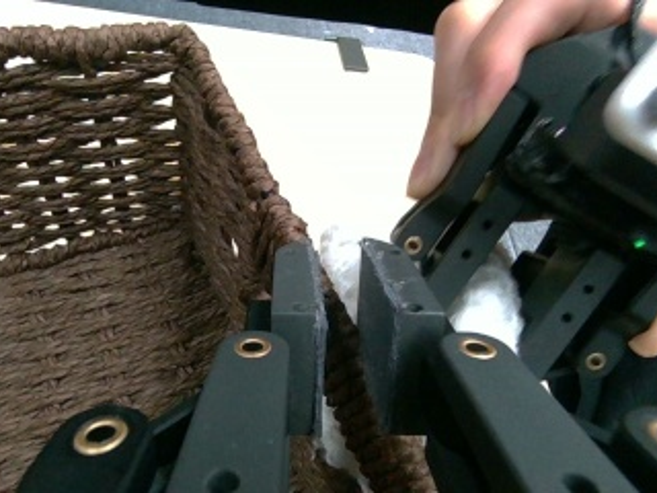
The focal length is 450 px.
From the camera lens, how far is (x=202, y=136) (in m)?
0.172

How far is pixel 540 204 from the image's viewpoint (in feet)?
0.416

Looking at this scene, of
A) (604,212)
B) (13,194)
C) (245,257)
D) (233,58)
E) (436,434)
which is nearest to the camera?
(436,434)

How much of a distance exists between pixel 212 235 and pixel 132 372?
76 millimetres

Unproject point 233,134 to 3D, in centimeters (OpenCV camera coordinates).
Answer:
(-3.1, -3.6, 14.0)

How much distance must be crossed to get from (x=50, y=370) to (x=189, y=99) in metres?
0.138

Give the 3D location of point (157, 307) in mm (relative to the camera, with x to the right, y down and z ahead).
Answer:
(-87, 31, 220)

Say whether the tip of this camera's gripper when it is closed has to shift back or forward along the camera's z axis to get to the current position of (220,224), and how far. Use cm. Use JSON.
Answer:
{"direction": "forward", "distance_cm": 6.6}

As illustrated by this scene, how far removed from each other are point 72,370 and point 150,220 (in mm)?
83

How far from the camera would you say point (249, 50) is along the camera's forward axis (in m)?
0.354

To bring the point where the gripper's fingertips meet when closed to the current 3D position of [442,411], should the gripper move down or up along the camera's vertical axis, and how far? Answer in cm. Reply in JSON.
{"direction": "down", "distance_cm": 1.8}

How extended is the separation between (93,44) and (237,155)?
0.262 ft

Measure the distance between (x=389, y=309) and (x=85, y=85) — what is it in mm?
163

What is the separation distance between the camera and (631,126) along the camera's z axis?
0.071 meters

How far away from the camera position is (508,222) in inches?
4.99

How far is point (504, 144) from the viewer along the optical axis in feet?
0.412

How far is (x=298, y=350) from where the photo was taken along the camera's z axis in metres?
0.076

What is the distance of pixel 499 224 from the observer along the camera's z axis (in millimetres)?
127

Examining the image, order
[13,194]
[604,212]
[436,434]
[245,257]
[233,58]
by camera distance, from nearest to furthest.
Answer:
[436,434]
[604,212]
[245,257]
[13,194]
[233,58]

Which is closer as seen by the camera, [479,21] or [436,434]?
[436,434]

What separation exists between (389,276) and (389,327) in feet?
0.041

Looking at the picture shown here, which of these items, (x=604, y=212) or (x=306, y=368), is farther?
(x=604, y=212)

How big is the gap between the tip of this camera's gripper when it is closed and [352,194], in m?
0.182

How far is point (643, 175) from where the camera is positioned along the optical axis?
78mm

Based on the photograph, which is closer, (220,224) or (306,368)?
(306,368)

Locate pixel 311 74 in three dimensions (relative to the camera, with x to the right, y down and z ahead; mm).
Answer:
(-14, -136, 352)

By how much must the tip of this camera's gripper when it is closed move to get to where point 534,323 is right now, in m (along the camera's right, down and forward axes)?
(0.058, 0.015, 0.019)
